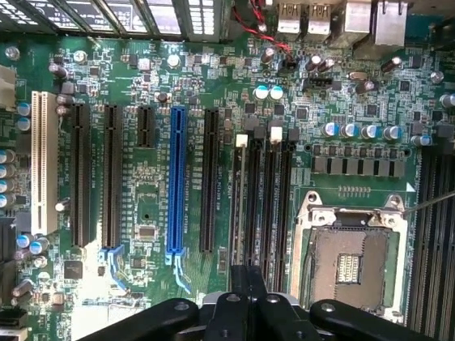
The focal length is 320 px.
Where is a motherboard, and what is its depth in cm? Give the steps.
Pixel: (174, 163)
Endpoints: (16, 196), (417, 196)
Size in the image = 417 - 16 = 401 px
Actual size ~ 26.2 cm
Distance = focal length * actual size / size in the image = 320 * 26.2 / 401 = 20.9 cm
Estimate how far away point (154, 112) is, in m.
0.198
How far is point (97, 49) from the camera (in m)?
0.198
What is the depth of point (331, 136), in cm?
20.3
